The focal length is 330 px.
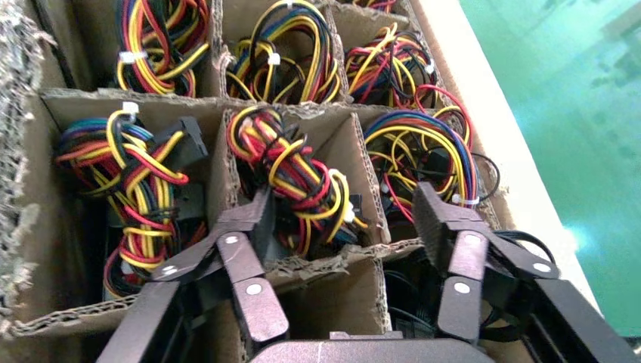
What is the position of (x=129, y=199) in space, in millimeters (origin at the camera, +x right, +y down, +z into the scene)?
(-80, 6, 135)

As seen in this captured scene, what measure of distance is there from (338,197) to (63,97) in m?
0.132

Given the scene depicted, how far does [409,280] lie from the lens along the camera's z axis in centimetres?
20.7

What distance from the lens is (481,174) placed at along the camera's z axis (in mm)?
221

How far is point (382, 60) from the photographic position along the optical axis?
19.7cm

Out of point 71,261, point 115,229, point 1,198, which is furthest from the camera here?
point 115,229

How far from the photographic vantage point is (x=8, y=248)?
114 millimetres

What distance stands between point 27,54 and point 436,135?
196 mm

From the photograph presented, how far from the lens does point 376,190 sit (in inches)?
7.34

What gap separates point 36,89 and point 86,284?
11.6 centimetres

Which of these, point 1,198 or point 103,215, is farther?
point 103,215

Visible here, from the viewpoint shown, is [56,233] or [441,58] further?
[441,58]

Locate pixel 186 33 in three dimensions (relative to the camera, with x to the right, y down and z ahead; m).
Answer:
(-0.083, -0.092, 0.199)

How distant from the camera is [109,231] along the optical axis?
22.9 centimetres

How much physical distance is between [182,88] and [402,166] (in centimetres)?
15.3

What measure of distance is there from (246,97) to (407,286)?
158 mm

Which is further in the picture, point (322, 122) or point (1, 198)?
point (322, 122)

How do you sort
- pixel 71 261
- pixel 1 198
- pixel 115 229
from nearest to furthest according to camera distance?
pixel 1 198 < pixel 71 261 < pixel 115 229

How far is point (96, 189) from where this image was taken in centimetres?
18.3

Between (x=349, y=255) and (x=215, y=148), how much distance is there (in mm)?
102

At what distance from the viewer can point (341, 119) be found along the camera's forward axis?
0.209m

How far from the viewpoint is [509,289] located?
0.103 metres

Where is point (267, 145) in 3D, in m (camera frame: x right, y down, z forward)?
(-0.027, -0.019, 0.160)
